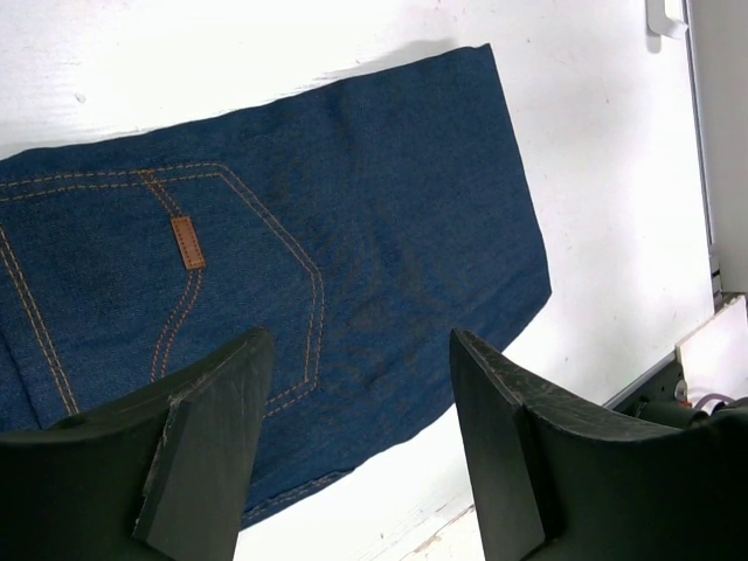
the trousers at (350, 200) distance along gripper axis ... 14.4 cm.
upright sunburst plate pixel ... No upright sunburst plate visible.
